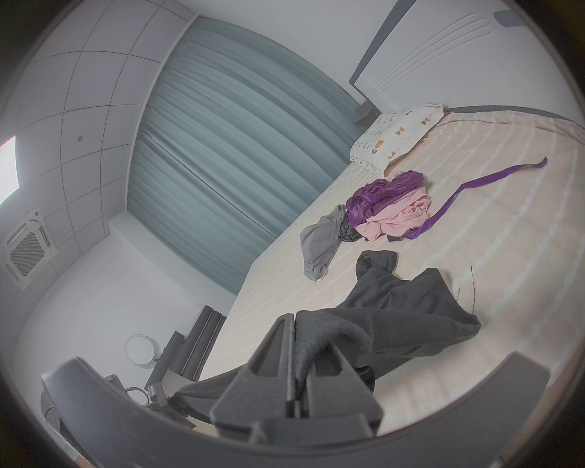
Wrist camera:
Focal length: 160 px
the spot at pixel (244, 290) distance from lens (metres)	1.35
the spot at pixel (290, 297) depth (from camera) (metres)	0.63
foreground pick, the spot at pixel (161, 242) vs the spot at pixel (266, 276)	spot at pixel (266, 276)
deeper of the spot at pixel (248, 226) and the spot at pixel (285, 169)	spot at pixel (248, 226)
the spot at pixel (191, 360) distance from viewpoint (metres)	1.64
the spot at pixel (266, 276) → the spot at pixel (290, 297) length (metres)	0.48
